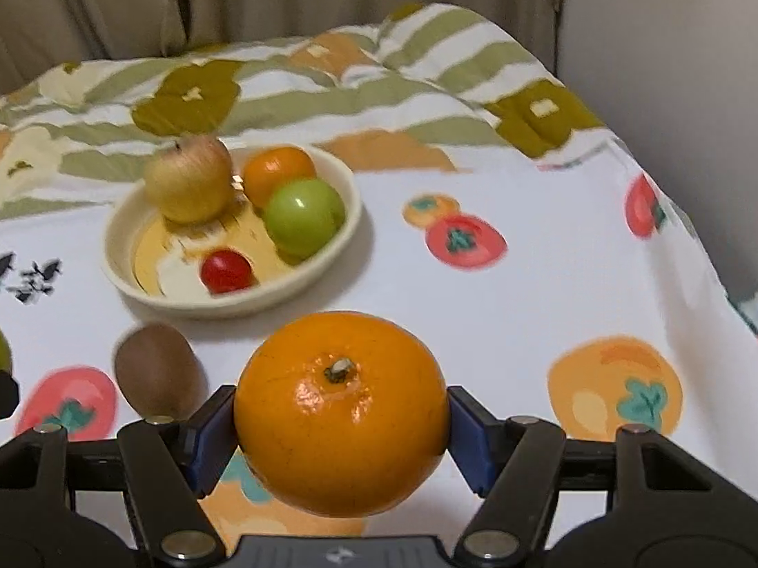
After the wrist spins the camera half a turn around its viewing axis, where would the large orange located at (x=342, y=398) be relative to the cherry tomato located at (x=227, y=270): right or left? Left.
Would a camera move just long enough to touch the large orange located at (x=342, y=398) be too short to touch the cherry tomato located at (x=227, y=270)? Yes.
Would the left-right distance between the large orange located at (x=342, y=398) and the cherry tomato located at (x=227, y=270) start shrinking if the large orange located at (x=342, y=398) rolled toward the right of the picture? No.
Were both items moved onto the same ray from the camera without changing their distances, which would be the occluded one, the large orange located at (x=342, y=398) or the cherry tomato located at (x=227, y=270)? The cherry tomato.
